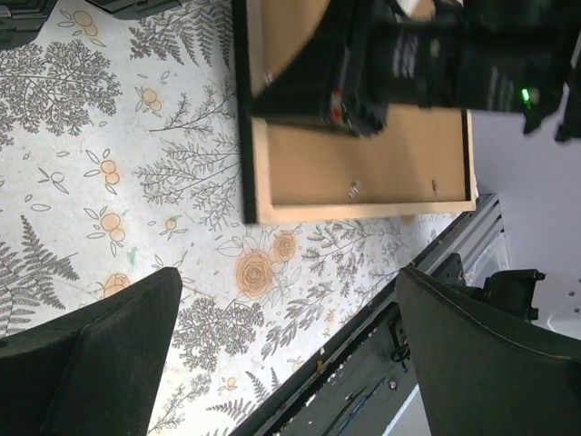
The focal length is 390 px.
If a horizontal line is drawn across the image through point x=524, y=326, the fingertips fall above it.
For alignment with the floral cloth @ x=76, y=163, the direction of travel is left.
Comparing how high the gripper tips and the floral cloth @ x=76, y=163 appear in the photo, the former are lower.
